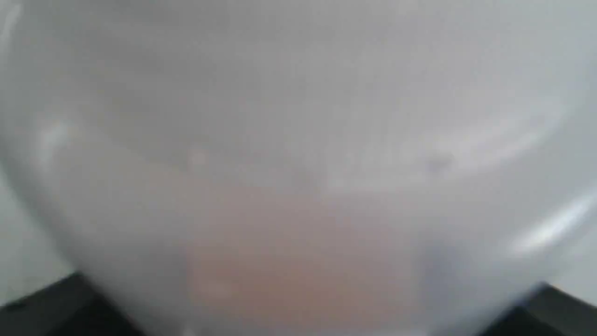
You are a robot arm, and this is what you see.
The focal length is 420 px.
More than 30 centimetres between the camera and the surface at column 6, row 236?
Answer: no
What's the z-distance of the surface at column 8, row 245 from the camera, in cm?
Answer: 20.2 centimetres
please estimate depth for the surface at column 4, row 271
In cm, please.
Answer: 19.6 centimetres
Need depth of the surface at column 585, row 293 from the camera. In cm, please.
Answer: 21.3 centimetres
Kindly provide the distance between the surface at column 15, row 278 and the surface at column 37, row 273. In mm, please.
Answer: 10 millimetres
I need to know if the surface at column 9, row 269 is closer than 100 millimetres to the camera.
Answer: no
